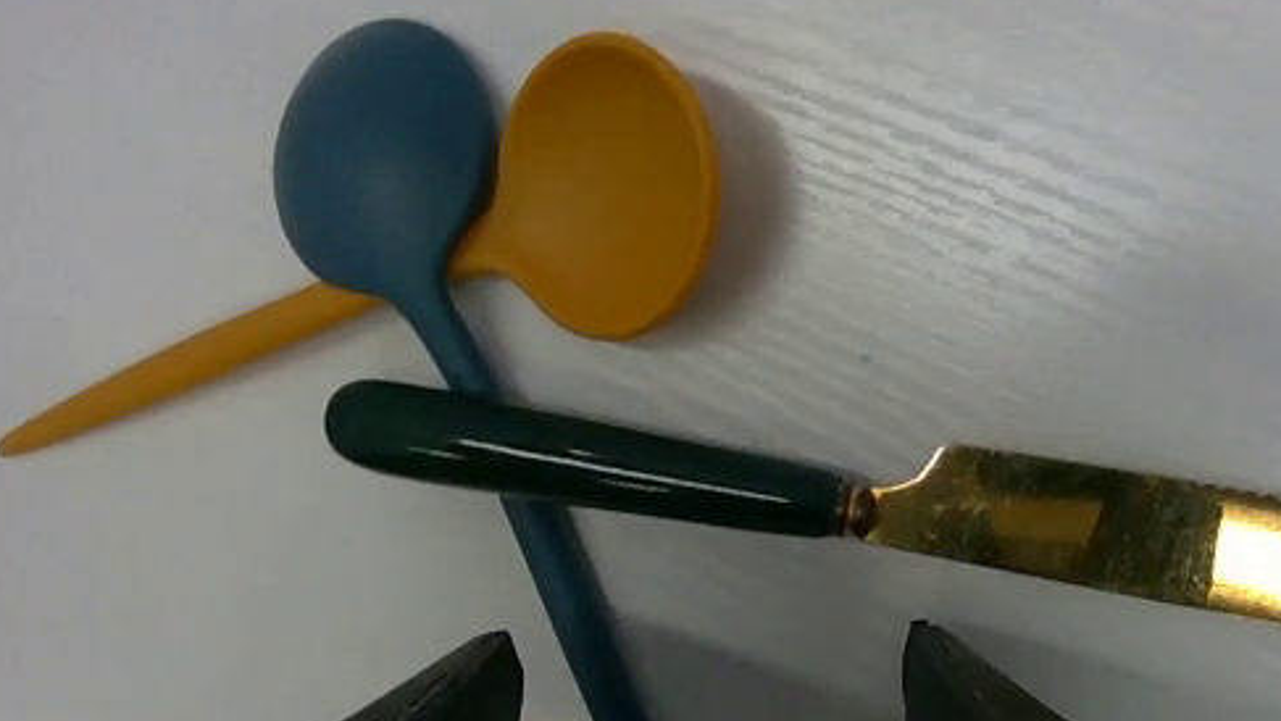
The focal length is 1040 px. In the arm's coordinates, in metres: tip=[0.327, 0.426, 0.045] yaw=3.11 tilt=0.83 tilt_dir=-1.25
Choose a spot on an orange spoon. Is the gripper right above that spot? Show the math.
Orange spoon: at (598, 222)
Where the gripper would land: (745, 632)
Gap right in the picture: about -0.018 m
Gap up in the picture: about 0.061 m
Picture right, in the arm's axes = (cos(yaw), sin(yaw)) = (cos(3.11), sin(3.11)) = (-1.000, 0.032)
Picture up, in the arm's axes = (-sin(yaw), cos(yaw)) = (-0.032, -1.000)
Move = gap right * picture right + gap up * picture up = -0.018 * (-1.000, 0.032) + 0.061 * (-0.032, -1.000) = (0.016, -0.062) m
Target = tip + move = (0.327, 0.426) + (0.016, -0.062) = (0.343, 0.364) m
Length of the move = sqrt(0.016^2 + (-0.062)^2) = 0.064 m
Lined up (within 0.02 m)? 0.064 >= 0.02, so no
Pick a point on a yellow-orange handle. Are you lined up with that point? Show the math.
Yellow-orange handle: at (301, 314)
Where the gripper would land: (745, 632)
Gap right in the picture: about -0.076 m
Gap up in the picture: about 0.051 m
Picture right, in the arm's axes = (cos(yaw), sin(yaw)) = (cos(3.11), sin(3.11)) = (-1.000, 0.032)
Picture up, in the arm's axes = (-sin(yaw), cos(yaw)) = (-0.032, -1.000)
Move = gap right * picture right + gap up * picture up = -0.076 * (-1.000, 0.032) + 0.051 * (-0.032, -1.000) = (0.074, -0.053) m
Target = tip + move = (0.327, 0.426) + (0.074, -0.053) = (0.401, 0.373) m
Length of the move = sqrt(0.074^2 + (-0.053)^2) = 0.091 m
Lined up (within 0.02 m)? 0.091 >= 0.02, so no
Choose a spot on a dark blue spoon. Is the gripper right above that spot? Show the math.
Dark blue spoon: at (387, 130)
Where the gripper would land: (745, 632)
Gap right in the picture: about -0.050 m
Gap up in the picture: about 0.076 m
Picture right, in the arm's axes = (cos(yaw), sin(yaw)) = (cos(3.11), sin(3.11)) = (-1.000, 0.032)
Picture up, in the arm's axes = (-sin(yaw), cos(yaw)) = (-0.032, -1.000)
Move = gap right * picture right + gap up * picture up = -0.050 * (-1.000, 0.032) + 0.076 * (-0.032, -1.000) = (0.048, -0.078) m
Target = tip + move = (0.327, 0.426) + (0.048, -0.078) = (0.375, 0.348) m
Length of the move = sqrt(0.048^2 + (-0.078)^2) = 0.092 m
Lined up (within 0.02 m)? 0.092 >= 0.02, so no
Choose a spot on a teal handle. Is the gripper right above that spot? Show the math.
Teal handle: at (422, 432)
Where the gripper would land: (745, 632)
Gap right in the picture: about -0.043 m
Gap up in the picture: about 0.031 m
Picture right, in the arm's axes = (cos(yaw), sin(yaw)) = (cos(3.11), sin(3.11)) = (-1.000, 0.032)
Picture up, in the arm's axes = (-sin(yaw), cos(yaw)) = (-0.032, -1.000)
Move = gap right * picture right + gap up * picture up = -0.043 * (-1.000, 0.032) + 0.031 * (-0.032, -1.000) = (0.042, -0.032) m
Target = tip + move = (0.327, 0.426) + (0.042, -0.032) = (0.369, 0.394) m
Length of the move = sqrt(0.042^2 + (-0.032)^2) = 0.053 m
Lined up (within 0.02 m)? 0.053 >= 0.02, so no
